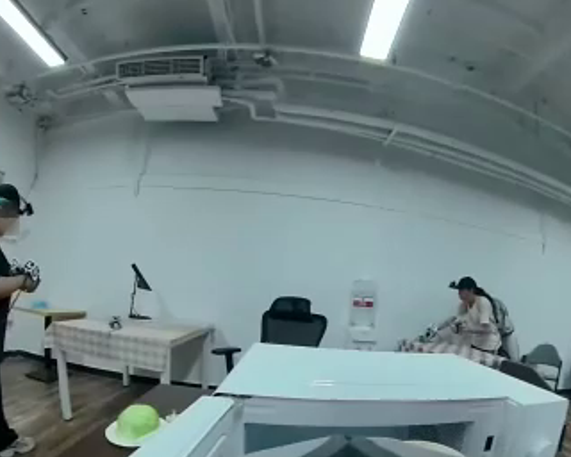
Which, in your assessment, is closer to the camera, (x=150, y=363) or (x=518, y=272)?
(x=150, y=363)

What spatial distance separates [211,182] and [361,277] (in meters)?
1.871

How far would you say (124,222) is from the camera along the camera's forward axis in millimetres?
2967

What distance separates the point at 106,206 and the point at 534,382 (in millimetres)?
4197

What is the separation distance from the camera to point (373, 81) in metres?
2.596

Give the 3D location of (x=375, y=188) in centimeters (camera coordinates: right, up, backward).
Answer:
(95.4, 46.4, -288.3)

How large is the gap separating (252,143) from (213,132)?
1.569 ft

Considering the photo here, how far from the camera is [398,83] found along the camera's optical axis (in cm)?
258.3

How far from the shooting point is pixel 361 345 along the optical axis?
2441 millimetres

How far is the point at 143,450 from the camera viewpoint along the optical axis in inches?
5.13

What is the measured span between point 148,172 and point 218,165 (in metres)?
0.810

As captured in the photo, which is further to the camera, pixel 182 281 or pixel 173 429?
pixel 182 281

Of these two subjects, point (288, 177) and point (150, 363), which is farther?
point (288, 177)

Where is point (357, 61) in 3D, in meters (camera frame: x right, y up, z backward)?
(0.613, 1.637, -2.485)

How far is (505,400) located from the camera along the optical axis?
0.210 meters

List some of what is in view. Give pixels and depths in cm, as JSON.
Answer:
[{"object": "microwave", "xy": [380, 386], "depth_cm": 27.4}]

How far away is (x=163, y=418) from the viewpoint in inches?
22.91

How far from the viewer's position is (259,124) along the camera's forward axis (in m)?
3.155
